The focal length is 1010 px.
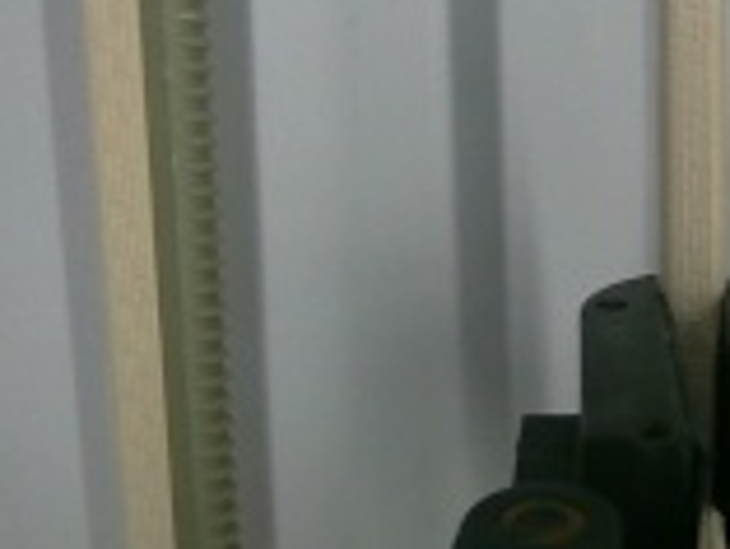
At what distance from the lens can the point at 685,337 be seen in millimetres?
87

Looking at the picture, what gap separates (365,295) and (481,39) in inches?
1.33

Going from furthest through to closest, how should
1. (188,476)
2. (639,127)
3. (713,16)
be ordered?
1. (639,127)
2. (188,476)
3. (713,16)

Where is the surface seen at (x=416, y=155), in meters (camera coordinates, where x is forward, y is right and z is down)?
(0.123, 0.007, -0.014)

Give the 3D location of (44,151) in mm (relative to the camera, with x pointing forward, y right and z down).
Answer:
(118, -33, -13)

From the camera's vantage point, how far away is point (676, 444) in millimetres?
69

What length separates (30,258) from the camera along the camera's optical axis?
119 millimetres

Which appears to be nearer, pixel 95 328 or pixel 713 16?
pixel 713 16

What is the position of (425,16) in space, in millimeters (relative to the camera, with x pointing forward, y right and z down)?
(122, 8, -31)

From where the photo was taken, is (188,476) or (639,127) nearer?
(188,476)

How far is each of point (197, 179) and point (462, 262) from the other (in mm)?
36

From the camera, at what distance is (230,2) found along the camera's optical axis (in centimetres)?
12.0

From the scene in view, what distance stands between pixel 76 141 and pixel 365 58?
0.032 meters

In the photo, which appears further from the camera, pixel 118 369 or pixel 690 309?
pixel 118 369

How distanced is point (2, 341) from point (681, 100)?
78mm

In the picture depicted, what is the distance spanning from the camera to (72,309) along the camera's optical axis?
0.372 feet

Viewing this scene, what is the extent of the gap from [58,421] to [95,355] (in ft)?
0.036

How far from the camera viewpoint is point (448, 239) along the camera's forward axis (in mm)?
124

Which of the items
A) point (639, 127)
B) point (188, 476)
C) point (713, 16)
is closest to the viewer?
point (713, 16)

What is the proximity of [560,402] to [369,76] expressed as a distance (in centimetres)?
4.5

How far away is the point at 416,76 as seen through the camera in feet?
0.402

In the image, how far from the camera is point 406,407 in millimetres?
125

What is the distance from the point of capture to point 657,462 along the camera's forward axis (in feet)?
0.226
